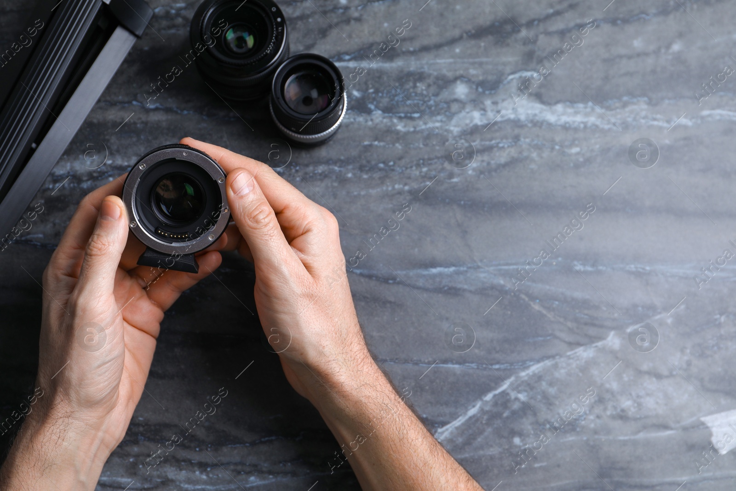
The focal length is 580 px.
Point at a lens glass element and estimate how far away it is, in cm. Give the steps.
Pixel: (178, 198)
Edge pixels: (158, 181), (199, 216)
Apparent size = sqrt((199 - 158)^2 + (216 - 181)^2) = 54 px
Real size: about 3.4 cm
Distance = focal length * real size / apparent size = 580 * 3.4 / 54 = 36.5 cm
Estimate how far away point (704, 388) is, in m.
0.46
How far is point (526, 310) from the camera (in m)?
0.45
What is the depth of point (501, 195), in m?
0.46
